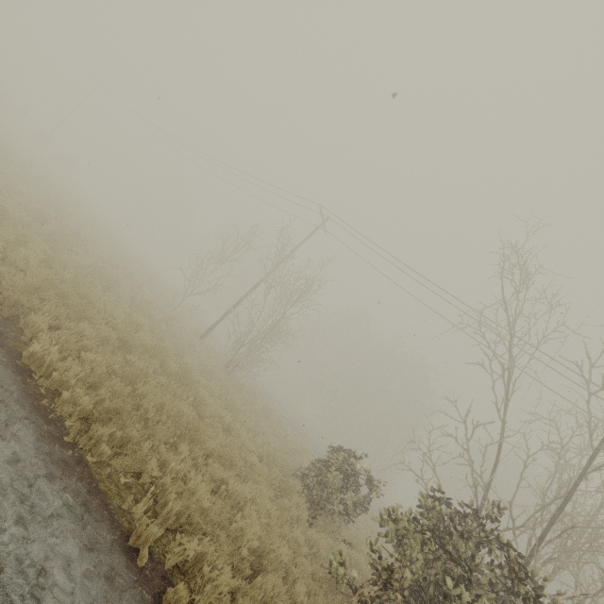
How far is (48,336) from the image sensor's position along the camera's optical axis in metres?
5.42

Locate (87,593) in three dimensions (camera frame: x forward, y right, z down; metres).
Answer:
(3.05, -2.17, 2.94)

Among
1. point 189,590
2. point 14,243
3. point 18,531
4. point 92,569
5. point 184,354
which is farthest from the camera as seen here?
point 184,354

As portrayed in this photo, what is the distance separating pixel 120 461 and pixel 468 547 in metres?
6.79

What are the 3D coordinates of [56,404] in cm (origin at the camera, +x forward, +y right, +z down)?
(473, -385, 160)

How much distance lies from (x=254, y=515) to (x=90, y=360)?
4082 mm

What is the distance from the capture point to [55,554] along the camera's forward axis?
10.2ft

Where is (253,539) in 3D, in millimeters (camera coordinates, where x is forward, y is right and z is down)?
(5203, -837, 4089)

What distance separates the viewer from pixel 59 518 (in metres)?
3.43

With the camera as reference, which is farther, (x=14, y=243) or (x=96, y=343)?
(x=14, y=243)

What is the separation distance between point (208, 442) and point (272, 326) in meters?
11.4

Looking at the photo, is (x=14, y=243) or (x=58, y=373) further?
(x=14, y=243)

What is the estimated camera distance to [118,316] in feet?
29.9

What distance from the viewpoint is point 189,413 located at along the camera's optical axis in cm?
732

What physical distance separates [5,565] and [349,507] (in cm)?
938

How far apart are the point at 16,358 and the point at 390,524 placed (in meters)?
7.26

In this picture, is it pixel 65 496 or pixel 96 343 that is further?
pixel 96 343

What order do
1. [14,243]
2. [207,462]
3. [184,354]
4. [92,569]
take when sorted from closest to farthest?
[92,569]
[207,462]
[14,243]
[184,354]

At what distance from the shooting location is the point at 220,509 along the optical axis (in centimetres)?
544

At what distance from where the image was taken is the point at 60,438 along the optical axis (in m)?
4.29
